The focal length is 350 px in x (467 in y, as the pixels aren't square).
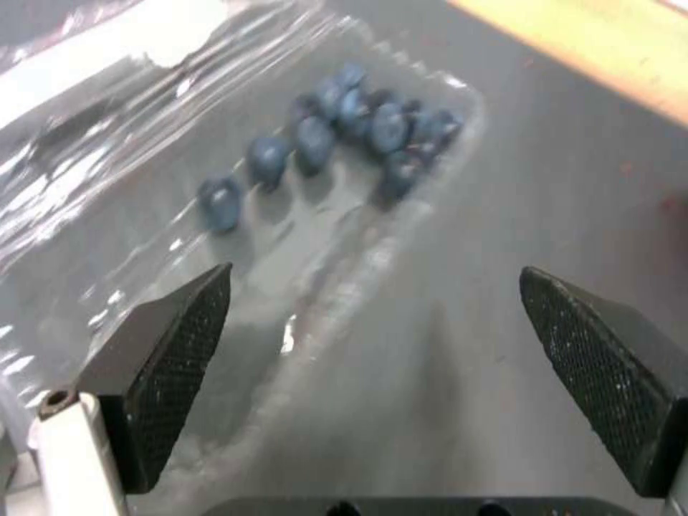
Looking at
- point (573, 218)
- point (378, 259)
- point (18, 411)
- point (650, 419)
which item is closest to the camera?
point (650, 419)

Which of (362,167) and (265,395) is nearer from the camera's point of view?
(265,395)

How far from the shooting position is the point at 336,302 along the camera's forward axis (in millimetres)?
154

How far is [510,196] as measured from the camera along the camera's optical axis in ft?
0.685

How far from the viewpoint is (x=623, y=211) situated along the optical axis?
223 millimetres

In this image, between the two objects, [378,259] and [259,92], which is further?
[259,92]

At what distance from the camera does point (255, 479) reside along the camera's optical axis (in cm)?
11.8

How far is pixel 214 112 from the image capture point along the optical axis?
0.642 feet

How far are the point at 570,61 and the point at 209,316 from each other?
1.151 feet

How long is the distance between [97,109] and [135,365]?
0.159 meters

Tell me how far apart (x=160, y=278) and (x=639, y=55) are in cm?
45.3

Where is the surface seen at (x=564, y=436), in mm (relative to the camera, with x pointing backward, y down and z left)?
(-144, 56, -91)

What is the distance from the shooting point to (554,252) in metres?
0.193

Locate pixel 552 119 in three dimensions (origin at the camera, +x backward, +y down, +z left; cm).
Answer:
(-25.8, -7.8, -15.4)

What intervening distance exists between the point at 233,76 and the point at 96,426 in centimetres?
18.7

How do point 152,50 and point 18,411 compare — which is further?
point 152,50

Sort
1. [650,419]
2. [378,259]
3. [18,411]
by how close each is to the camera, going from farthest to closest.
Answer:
[378,259]
[18,411]
[650,419]

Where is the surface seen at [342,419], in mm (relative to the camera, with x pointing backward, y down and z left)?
(-132, 46, 2)

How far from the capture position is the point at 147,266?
146 millimetres

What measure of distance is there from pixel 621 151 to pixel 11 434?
358mm

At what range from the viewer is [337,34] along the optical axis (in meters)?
0.257

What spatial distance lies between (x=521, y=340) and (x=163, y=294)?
15.9cm

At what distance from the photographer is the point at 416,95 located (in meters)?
0.239
